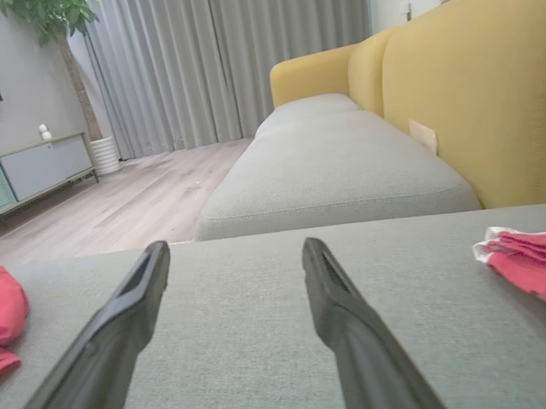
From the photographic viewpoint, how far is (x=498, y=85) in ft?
1.92

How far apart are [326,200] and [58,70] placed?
142.56 inches

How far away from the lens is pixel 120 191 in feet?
8.22

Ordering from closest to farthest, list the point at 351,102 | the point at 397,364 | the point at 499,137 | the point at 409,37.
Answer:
1. the point at 397,364
2. the point at 499,137
3. the point at 409,37
4. the point at 351,102

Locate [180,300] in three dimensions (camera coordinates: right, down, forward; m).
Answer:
(-0.095, 0.099, 0.330)

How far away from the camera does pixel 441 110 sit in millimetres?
849

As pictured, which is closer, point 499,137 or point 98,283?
point 98,283

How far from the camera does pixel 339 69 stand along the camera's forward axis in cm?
268.7

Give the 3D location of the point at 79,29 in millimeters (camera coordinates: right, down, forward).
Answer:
(-1801, -1650, 2957)

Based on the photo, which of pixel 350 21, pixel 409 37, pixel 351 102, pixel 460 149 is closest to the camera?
pixel 460 149

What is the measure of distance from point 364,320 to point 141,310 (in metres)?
0.05

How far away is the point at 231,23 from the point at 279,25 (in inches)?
19.47

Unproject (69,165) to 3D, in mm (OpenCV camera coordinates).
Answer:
(-1727, -340, 2645)

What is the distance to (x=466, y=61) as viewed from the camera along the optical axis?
0.70m

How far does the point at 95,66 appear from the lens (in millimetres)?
3704

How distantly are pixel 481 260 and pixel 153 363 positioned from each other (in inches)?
11.29

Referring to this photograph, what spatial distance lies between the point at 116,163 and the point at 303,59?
2121 millimetres

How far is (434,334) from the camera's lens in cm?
24.8

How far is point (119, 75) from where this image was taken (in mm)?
3719

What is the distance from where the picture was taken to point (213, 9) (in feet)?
11.24

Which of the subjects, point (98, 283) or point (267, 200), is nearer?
point (98, 283)

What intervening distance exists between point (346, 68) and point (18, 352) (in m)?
2.78
